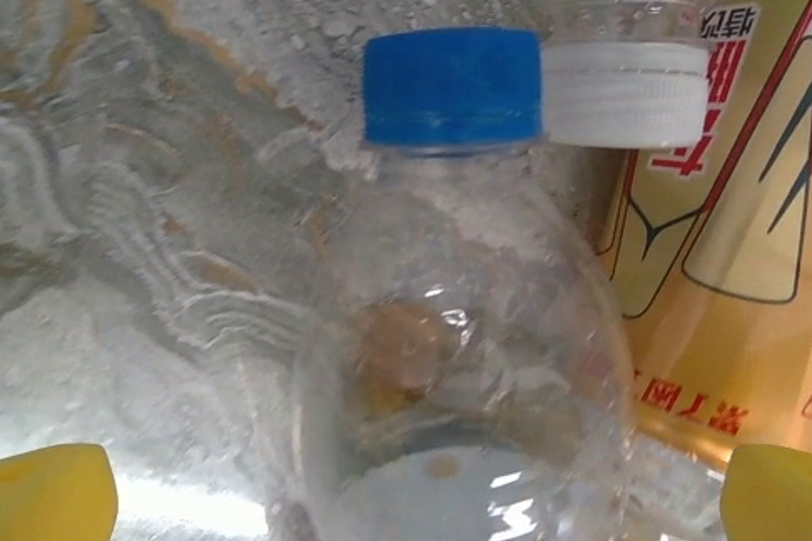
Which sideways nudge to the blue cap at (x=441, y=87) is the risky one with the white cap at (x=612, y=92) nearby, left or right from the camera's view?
right

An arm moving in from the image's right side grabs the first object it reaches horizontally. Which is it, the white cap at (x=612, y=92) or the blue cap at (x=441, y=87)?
the white cap

